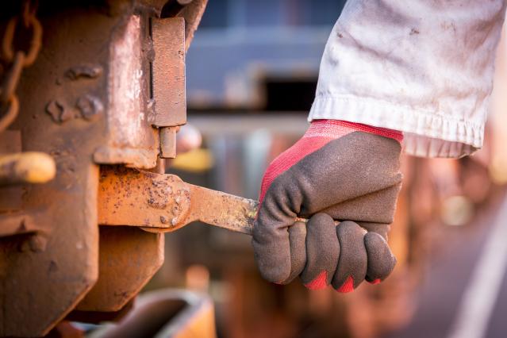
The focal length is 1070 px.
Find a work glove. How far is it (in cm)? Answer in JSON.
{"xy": [327, 197], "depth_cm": 76.8}
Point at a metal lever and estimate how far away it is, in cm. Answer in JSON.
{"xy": [168, 203], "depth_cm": 78.3}
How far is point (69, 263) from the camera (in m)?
0.732
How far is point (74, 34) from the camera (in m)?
0.743
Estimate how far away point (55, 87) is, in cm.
74.1
